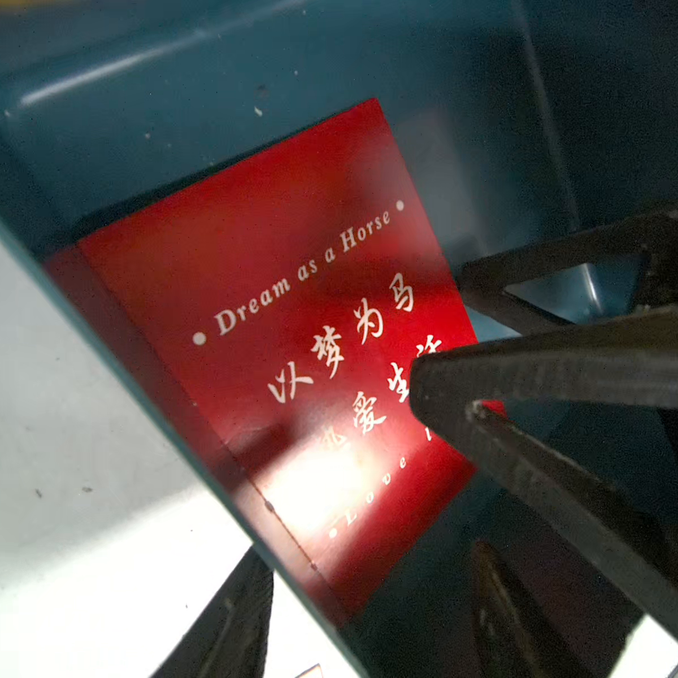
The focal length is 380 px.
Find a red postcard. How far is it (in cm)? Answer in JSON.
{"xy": [266, 295], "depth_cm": 11.3}
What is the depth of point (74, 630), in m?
0.104
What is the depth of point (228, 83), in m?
0.105
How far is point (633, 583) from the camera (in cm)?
7.3
